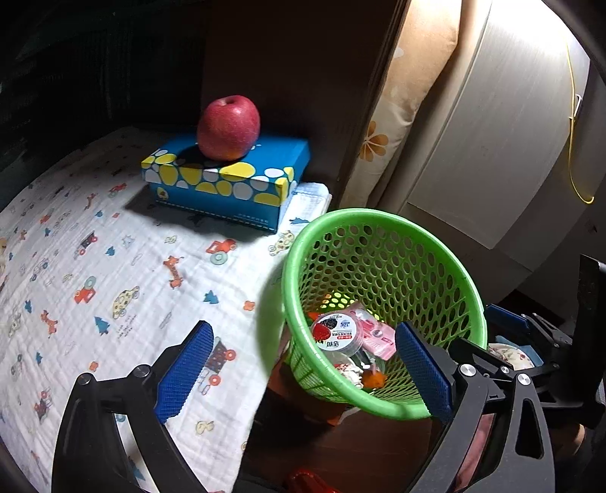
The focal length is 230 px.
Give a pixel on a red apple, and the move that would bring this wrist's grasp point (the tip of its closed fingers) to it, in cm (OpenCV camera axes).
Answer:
(229, 127), offset (-8.3, -18.5, 9.9)

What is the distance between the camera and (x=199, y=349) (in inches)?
3.79

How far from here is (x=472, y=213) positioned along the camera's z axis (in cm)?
54.8

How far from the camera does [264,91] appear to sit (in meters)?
0.311

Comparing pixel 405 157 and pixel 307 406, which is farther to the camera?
pixel 405 157

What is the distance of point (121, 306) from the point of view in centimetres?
21.1

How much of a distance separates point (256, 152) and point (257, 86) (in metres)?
0.137

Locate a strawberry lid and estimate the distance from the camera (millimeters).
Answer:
(335, 334), 362 millimeters

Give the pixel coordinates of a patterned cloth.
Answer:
(95,266)

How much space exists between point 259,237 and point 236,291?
89mm

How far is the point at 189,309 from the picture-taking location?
22.9 cm

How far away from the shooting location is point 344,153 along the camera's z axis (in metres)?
0.361

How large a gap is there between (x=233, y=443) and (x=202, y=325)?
13.6 centimetres

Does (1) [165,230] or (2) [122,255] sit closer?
(2) [122,255]

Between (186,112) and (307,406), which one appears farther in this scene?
(186,112)

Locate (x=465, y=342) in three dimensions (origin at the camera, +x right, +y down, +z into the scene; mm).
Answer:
(113, 59, 126)

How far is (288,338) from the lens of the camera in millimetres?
238

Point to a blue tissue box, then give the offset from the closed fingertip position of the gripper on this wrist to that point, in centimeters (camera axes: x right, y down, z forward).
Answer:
(227, 178), offset (-8.9, -12.9, 12.7)

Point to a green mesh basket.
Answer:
[447,273]

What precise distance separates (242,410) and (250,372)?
0.127 feet

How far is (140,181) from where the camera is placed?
1.172 ft

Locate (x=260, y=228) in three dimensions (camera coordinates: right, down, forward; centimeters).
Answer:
(-5.9, -4.1, 31.9)
